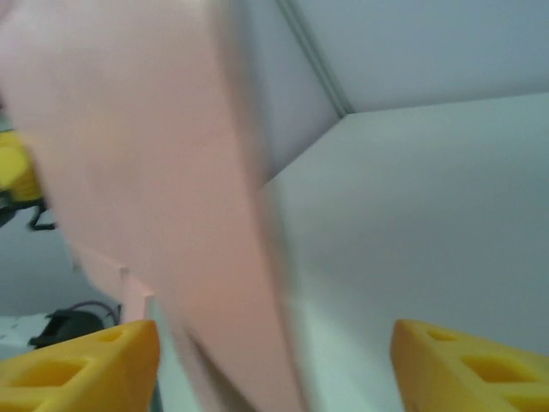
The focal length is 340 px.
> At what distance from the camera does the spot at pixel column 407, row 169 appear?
0.548 m.
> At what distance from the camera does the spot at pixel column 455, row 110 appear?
0.605 m.
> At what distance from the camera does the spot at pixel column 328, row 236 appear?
0.532 m.
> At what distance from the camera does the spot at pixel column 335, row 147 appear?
0.800 m.
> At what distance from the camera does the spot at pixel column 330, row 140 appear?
0.855 m.
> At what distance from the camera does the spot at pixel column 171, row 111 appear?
0.095 m.
